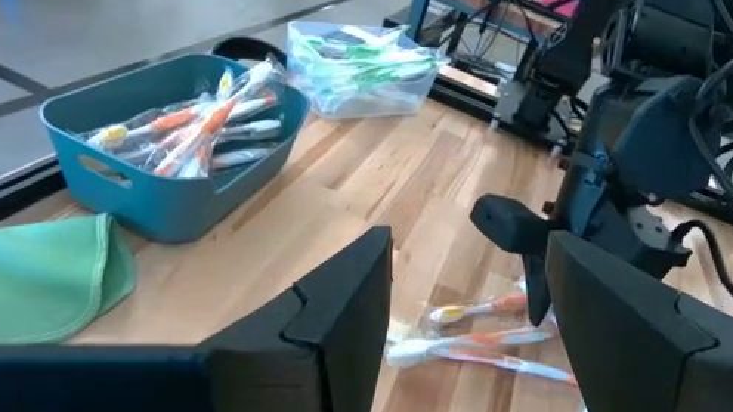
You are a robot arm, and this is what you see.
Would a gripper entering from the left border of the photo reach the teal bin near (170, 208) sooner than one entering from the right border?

Yes.

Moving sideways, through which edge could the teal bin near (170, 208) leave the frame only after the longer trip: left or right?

Right.

